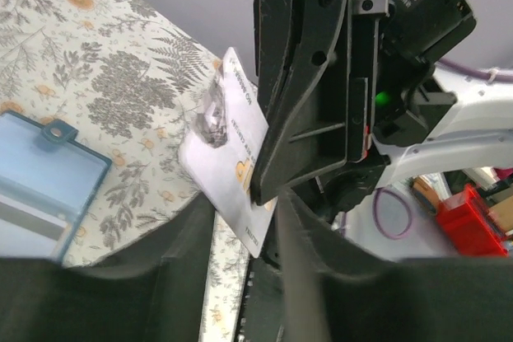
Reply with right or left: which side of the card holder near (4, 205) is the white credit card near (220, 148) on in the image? right
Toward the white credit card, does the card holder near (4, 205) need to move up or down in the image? up
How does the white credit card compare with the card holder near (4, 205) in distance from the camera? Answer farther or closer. closer
